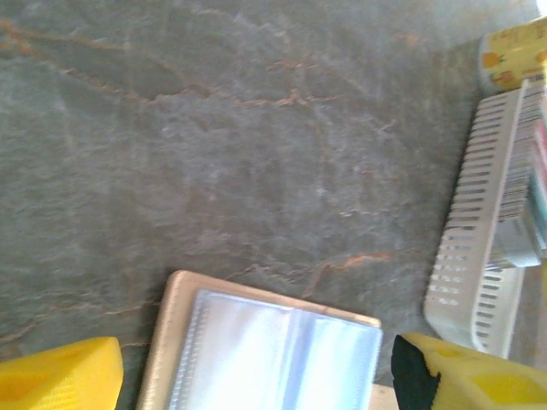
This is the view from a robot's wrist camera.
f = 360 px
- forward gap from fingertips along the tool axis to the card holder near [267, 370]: 47 millimetres
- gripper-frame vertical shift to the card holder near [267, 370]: down by 59 millimetres
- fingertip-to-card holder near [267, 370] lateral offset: right by 6 millimetres
